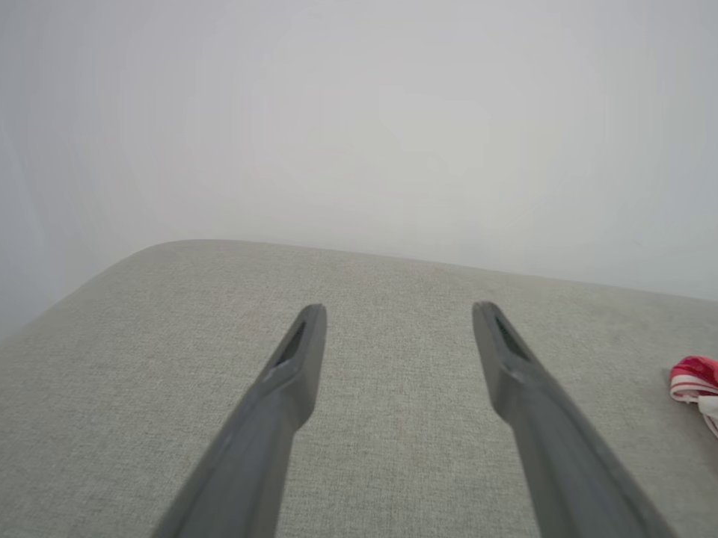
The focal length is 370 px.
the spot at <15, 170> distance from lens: 57.1 cm
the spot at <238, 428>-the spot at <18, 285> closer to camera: the spot at <238, 428>
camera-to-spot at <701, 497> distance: 19.3 cm
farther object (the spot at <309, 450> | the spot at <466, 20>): the spot at <466, 20>
